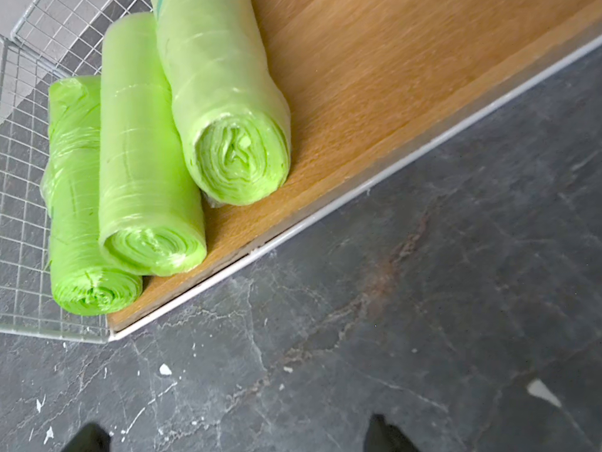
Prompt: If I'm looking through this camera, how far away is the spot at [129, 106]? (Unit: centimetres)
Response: 18

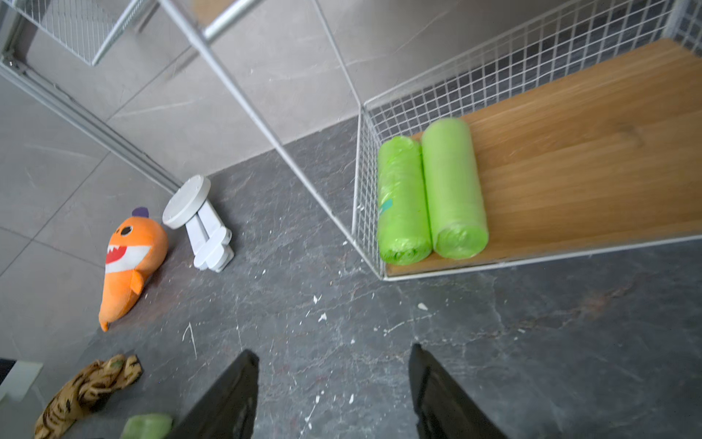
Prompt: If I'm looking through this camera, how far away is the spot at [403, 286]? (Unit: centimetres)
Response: 25

